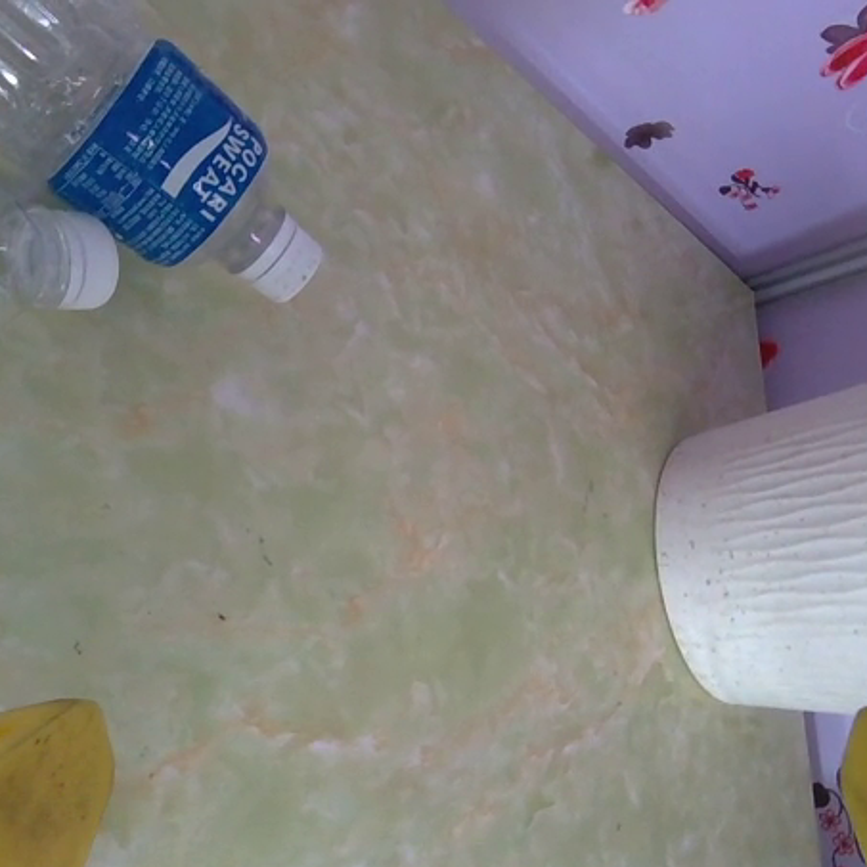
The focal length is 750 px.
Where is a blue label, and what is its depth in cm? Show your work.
Pixel: (175, 154)
Edges: (113, 231), (220, 93)
Apparent span = sqrt((220 - 113)**2 + (231 - 93)**2) = 175 px
Physical span ~ 5.9 cm
Depth = focal length * physical span / apparent span = 750 * 5.9 / 175 = 25.3 cm
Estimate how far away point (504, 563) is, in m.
0.419
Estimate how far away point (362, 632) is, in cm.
33.5
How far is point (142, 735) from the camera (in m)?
0.255
